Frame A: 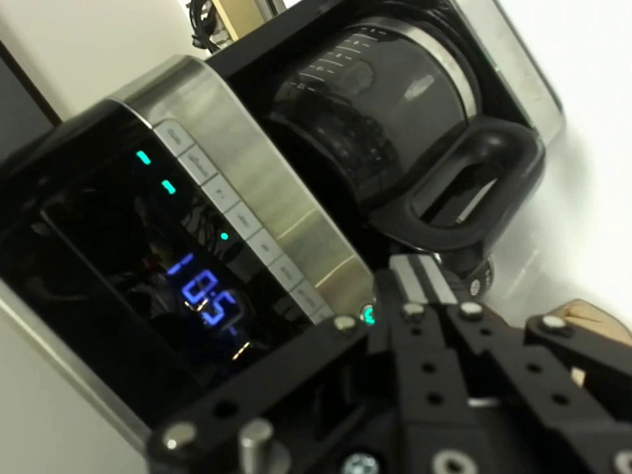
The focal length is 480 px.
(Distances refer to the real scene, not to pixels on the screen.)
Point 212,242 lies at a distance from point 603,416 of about 177 mm.
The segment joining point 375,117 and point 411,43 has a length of 62 mm.
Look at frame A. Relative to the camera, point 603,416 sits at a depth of 83 mm.
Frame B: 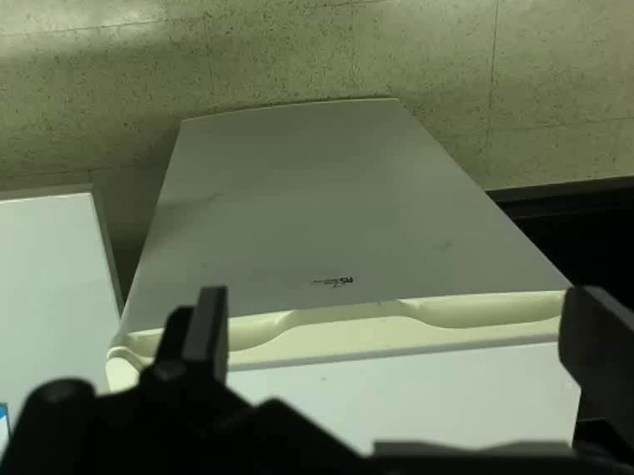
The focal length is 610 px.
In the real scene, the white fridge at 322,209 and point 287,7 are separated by 640 mm, point to point.
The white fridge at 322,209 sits 838 mm from the camera.
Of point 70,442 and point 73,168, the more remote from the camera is point 73,168.
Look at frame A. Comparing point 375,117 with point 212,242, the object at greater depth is point 375,117.
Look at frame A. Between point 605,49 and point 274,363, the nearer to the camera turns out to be point 274,363.
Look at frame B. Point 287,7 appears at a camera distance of 1290 mm.
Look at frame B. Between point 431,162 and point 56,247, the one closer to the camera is point 56,247.
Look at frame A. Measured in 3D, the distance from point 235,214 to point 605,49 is 250 mm.
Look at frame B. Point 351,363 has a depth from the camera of 612 mm.
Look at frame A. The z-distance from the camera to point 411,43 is 317 mm.
